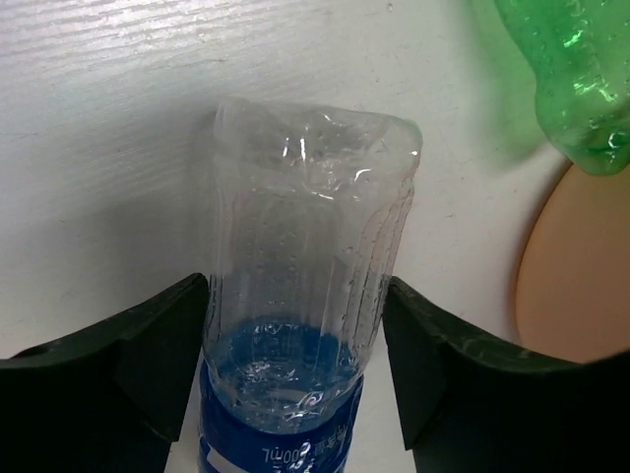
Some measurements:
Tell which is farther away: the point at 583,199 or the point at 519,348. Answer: the point at 583,199
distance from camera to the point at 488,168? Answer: 18.4 centimeters
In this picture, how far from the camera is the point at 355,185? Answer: 14.0 centimeters
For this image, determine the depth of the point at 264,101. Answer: 14.0 centimeters
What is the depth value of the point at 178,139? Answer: 13.6 centimeters
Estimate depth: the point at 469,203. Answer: 18.8 centimeters
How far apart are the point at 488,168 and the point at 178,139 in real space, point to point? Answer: 14.1 centimeters
